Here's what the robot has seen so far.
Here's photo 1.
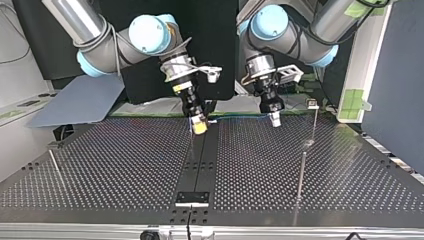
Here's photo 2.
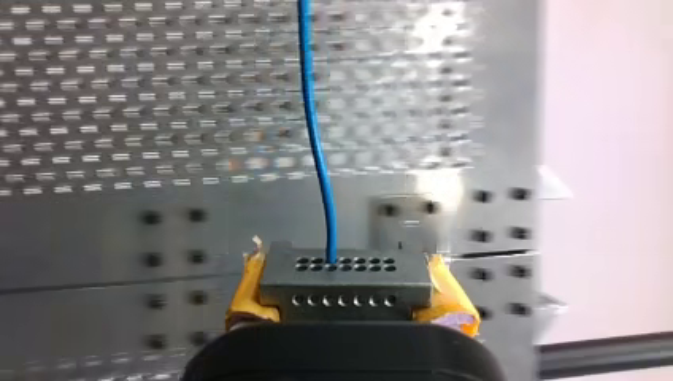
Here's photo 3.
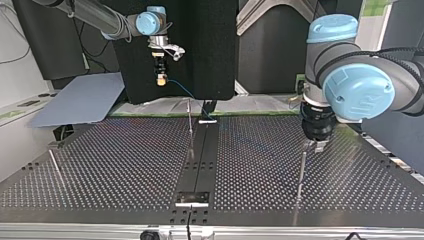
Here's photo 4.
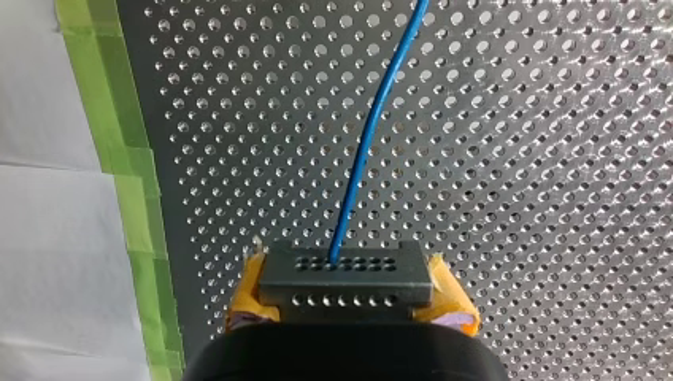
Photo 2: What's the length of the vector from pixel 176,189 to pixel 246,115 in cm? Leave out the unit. 7.2
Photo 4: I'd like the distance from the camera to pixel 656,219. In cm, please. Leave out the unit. 39.7
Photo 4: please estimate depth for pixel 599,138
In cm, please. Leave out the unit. 37.2
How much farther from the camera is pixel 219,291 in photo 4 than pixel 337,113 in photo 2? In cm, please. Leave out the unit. 13.5
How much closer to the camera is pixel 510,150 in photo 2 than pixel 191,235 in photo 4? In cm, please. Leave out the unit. 9.3
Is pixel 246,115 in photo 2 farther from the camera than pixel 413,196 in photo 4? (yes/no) no
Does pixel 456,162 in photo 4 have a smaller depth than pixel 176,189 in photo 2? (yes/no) no
